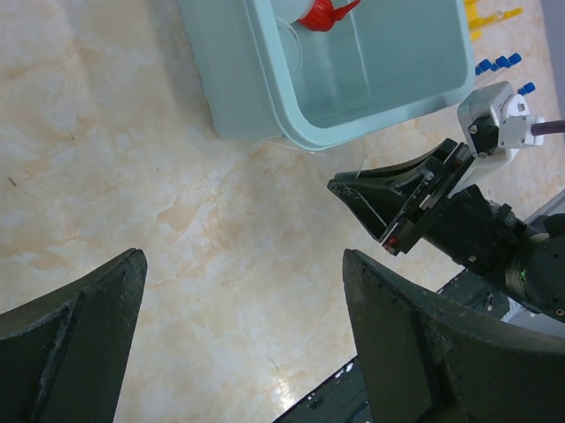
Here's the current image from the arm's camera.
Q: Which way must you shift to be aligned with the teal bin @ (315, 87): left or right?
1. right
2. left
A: 1.
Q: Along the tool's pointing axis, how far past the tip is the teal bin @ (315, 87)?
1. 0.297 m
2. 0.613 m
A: 1.
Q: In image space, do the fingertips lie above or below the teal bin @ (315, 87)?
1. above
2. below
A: 2.
